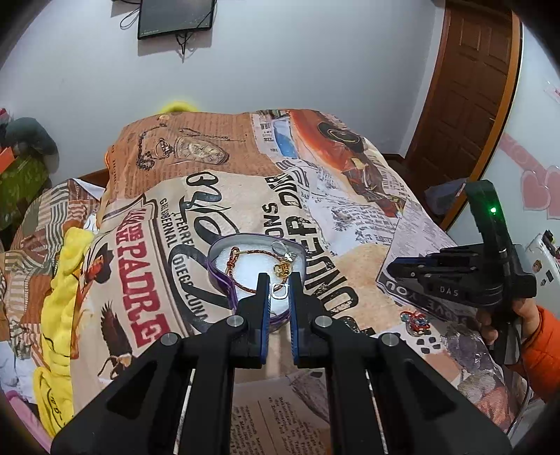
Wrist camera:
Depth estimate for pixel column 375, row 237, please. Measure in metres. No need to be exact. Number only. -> 0.27
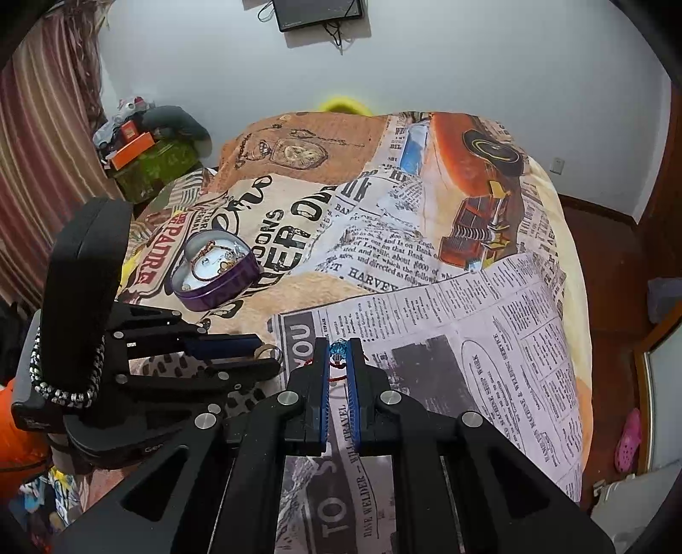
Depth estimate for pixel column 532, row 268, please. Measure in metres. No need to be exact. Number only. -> 0.25
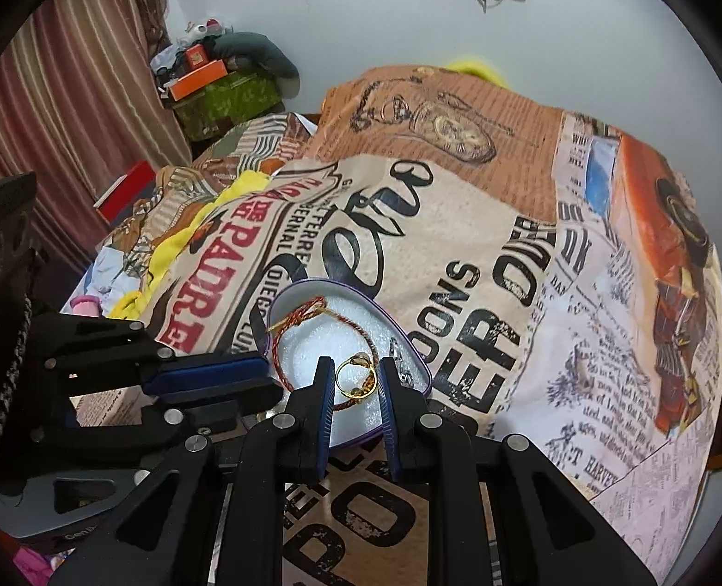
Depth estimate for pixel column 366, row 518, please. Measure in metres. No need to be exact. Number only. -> 0.10
